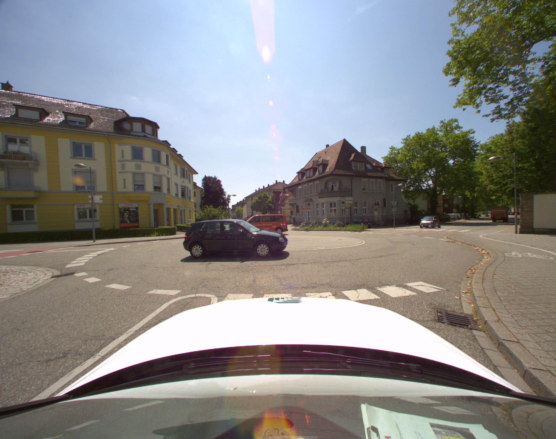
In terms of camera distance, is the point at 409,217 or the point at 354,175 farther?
the point at 409,217

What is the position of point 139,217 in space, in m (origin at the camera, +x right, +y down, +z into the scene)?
(-16.62, -0.14, 24.36)

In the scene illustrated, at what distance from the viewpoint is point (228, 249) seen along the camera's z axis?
7.81 metres

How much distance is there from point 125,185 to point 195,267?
23021 mm

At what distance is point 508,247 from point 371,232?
1212 cm

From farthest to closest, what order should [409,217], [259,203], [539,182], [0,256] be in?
[259,203]
[409,217]
[539,182]
[0,256]

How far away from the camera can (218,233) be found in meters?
7.85

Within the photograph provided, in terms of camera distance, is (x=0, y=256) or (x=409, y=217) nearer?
(x=0, y=256)

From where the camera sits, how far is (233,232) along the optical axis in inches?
340

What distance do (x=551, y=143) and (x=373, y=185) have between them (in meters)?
23.0

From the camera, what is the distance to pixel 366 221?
94.0 ft

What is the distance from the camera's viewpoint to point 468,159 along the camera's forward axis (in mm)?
38680

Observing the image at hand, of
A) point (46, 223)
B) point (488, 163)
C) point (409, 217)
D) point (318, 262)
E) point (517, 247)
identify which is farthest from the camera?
point (409, 217)

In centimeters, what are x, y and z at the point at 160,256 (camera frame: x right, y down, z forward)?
(-516, 160, 881)

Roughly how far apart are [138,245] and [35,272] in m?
6.81

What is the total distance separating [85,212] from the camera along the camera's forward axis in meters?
26.1

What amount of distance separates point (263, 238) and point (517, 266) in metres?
7.36

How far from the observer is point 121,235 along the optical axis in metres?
18.9

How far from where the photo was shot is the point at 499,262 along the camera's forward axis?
6253mm

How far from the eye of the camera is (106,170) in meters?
22.9

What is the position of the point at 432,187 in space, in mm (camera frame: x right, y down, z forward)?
(30511, -6173, 42155)

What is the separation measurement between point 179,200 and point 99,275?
29.9 m

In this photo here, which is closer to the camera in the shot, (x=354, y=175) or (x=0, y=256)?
(x=0, y=256)
